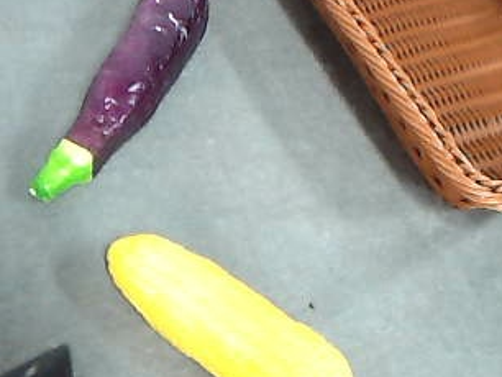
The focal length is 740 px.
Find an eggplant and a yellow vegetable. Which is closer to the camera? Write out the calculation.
Eggplant: pixel (132, 77), depth ≈ 39.3 cm
Yellow vegetable: pixel (232, 331), depth ≈ 32.8 cm
Comparison: 32.8 < 39.3
Answer: yellow vegetable
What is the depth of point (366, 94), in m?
0.487
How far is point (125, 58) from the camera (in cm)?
39.8
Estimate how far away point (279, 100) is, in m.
0.462
